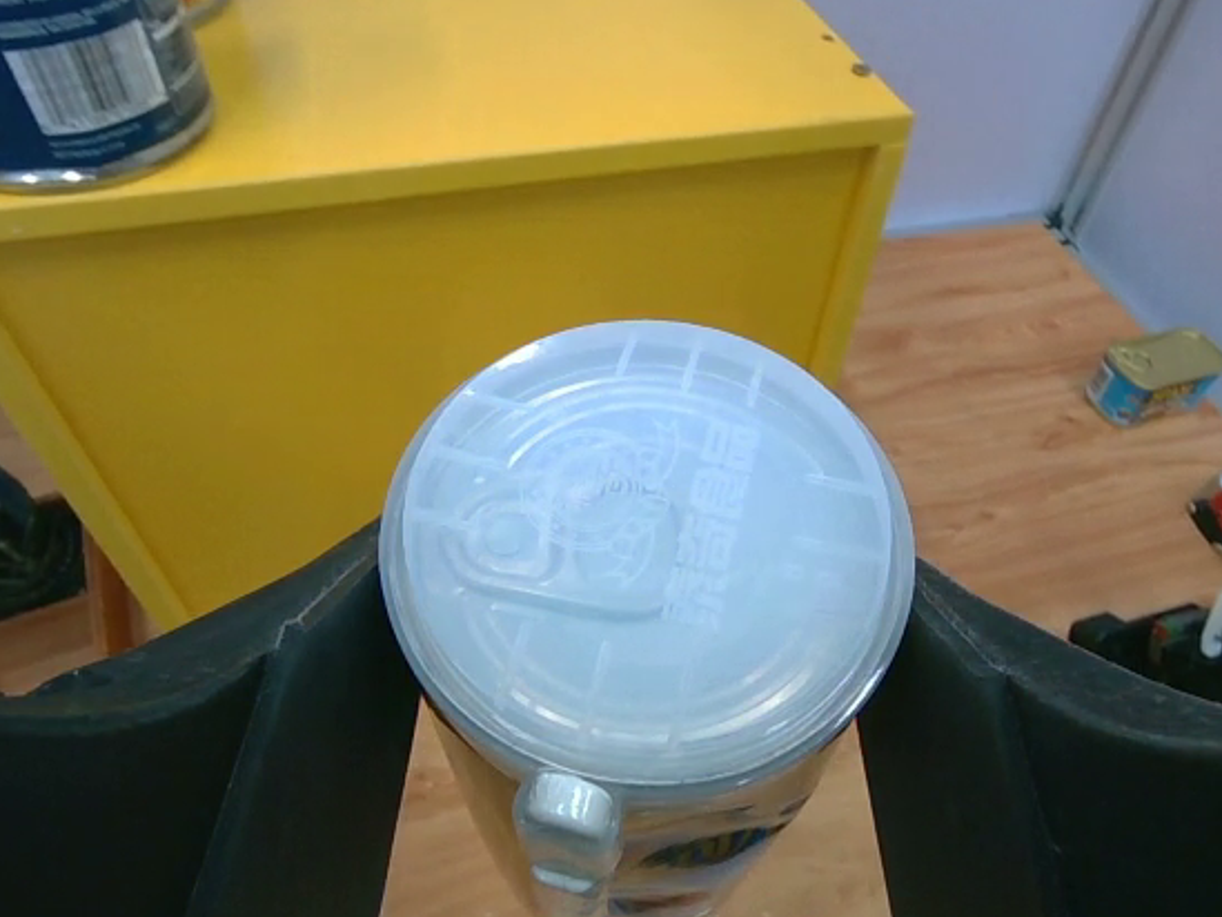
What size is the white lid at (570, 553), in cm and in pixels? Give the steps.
Real size ≈ 6.4 cm
Edge pixels: (381, 553), (913, 553)
Size in pixels = 913 − 381 = 532 px
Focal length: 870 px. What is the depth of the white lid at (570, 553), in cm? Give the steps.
Distance = focal length × real size ÷ size in pixels = 870 × 6.4 ÷ 532 = 10.5 cm
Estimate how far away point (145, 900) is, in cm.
6.5
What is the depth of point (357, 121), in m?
0.304
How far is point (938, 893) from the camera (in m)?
0.099
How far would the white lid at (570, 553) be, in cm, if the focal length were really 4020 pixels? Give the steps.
Distance = focal length × real size ÷ size in pixels = 4020 × 6.4 ÷ 532 = 48.4 cm
